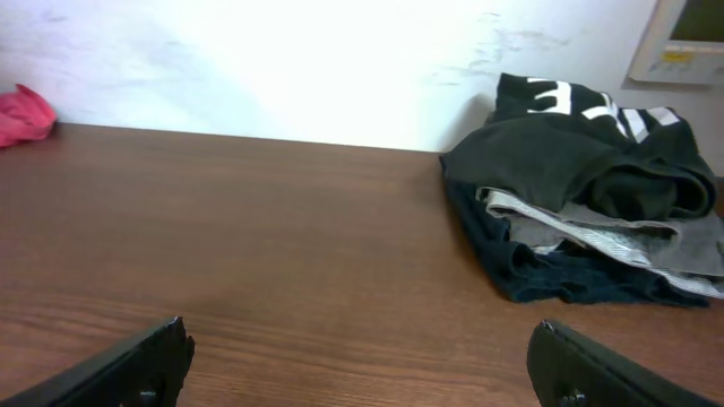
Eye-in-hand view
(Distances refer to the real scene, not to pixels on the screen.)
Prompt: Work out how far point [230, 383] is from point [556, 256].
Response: 30.1 centimeters.

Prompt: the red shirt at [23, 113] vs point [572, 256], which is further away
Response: The red shirt at [23, 113].

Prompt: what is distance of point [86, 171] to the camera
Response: 51.0 centimeters.

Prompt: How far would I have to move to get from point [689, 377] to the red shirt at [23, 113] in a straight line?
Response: 91.8 centimeters.

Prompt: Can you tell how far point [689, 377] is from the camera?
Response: 27.9 centimeters.

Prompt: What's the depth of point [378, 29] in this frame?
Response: 53.2 centimeters.

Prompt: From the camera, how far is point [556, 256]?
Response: 34.5 centimeters.

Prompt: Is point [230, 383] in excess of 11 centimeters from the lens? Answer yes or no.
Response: Yes.

